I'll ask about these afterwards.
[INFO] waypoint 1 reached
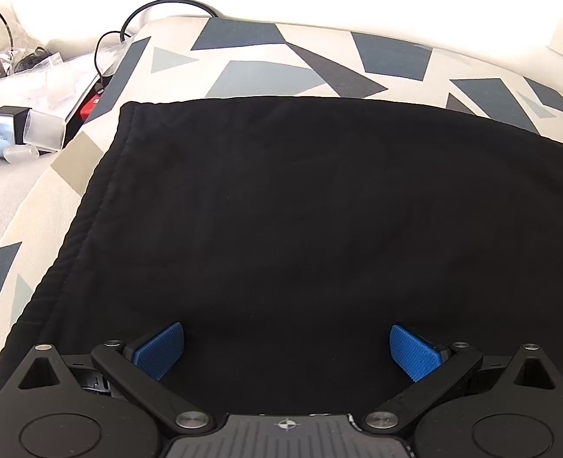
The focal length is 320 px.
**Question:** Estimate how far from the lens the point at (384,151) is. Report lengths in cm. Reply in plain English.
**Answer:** From the lens, the point at (384,151) is about 21.0 centimetres away.

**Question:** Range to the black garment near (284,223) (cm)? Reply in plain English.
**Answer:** Measured from the camera, the black garment near (284,223) is 18.3 centimetres away.

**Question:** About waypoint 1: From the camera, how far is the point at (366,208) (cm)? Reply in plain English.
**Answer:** The point at (366,208) has a depth from the camera of 18.7 centimetres.

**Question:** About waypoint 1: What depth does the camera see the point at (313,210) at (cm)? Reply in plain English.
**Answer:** The point at (313,210) sits 18.7 centimetres from the camera.

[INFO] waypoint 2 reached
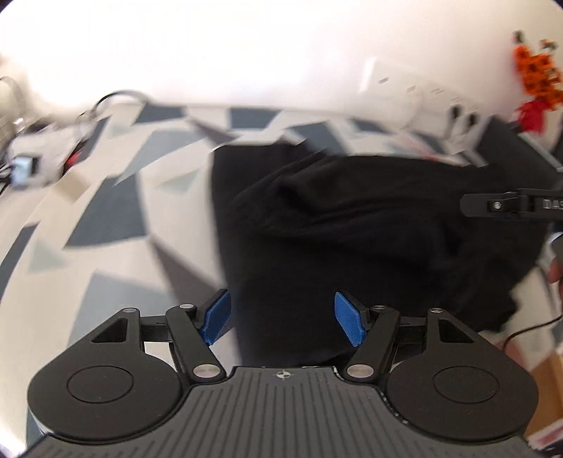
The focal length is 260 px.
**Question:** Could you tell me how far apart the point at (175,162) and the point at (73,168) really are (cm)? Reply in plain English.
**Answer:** The Euclidean distance from the point at (175,162) to the point at (73,168) measures 19.8 centimetres.

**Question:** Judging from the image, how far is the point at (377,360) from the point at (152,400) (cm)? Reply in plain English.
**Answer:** In the real scene, the point at (377,360) and the point at (152,400) are separated by 6.0 centimetres, point to point.

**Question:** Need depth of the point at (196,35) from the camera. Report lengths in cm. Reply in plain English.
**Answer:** The distance from the camera to the point at (196,35) is 39.8 centimetres.

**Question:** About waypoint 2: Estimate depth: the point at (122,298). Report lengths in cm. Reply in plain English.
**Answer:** The point at (122,298) appears at a camera distance of 21.0 centimetres.

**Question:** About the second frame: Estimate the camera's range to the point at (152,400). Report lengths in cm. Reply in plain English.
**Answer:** The point at (152,400) sits 4.6 centimetres from the camera.

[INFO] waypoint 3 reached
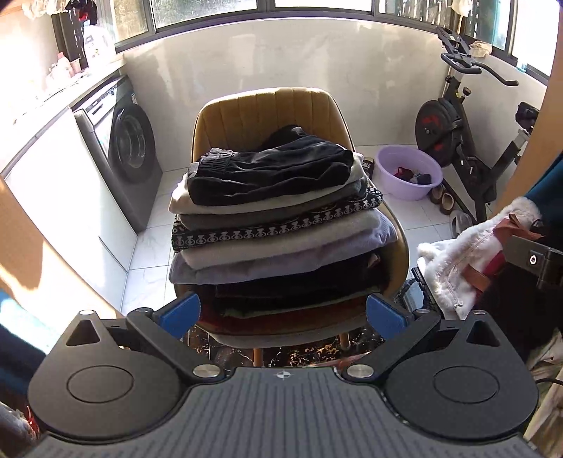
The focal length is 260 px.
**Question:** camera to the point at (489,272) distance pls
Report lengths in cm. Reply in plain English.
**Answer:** From where the picture was taken, the point at (489,272) is about 51.6 centimetres away.

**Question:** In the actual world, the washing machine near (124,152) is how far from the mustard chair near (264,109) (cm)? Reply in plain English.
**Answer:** Straight-line distance, the washing machine near (124,152) to the mustard chair near (264,109): 97.4 centimetres.

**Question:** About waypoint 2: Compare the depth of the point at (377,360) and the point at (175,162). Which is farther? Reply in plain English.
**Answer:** Seen from the camera, of the point at (377,360) and the point at (175,162) the further one is the point at (175,162).

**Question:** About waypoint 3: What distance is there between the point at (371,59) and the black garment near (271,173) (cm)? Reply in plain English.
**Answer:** The point at (371,59) and the black garment near (271,173) are 152.1 centimetres apart.

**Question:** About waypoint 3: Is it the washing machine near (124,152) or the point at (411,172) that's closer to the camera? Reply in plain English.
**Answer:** Between the washing machine near (124,152) and the point at (411,172), the one that comes first in depth is the washing machine near (124,152).

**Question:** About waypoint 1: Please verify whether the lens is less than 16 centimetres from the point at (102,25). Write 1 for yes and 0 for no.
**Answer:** 0

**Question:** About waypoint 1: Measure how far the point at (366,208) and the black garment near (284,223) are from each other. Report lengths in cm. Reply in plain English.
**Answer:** The straight-line distance between the point at (366,208) and the black garment near (284,223) is 4.9 centimetres.

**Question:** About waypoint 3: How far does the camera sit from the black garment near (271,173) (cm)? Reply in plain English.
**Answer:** From the lens, the black garment near (271,173) is about 48.1 centimetres away.

